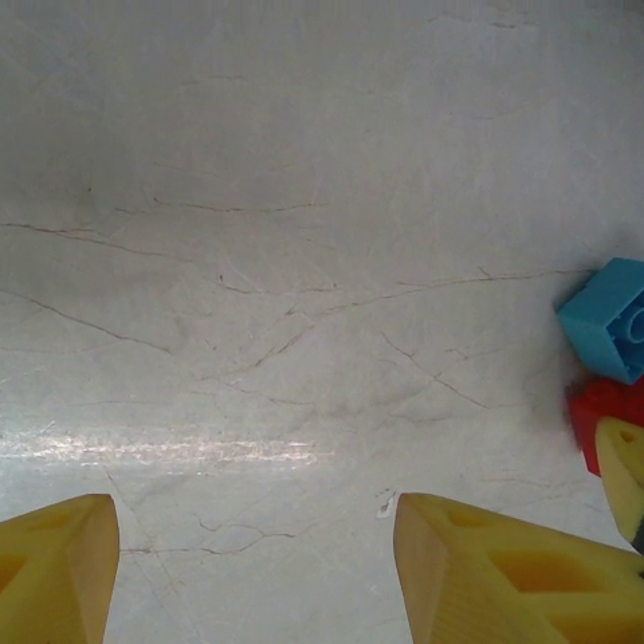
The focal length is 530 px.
The left-right offset of the blue brick at column 624, row 319 with respect to the end effector is 131 mm right.
Straight-line range from the fingertips to the red brick at column 632, row 409: 172 mm.
The remaining forward travel before the fingers are even with the blue brick at column 624, row 319 is 97 mm.
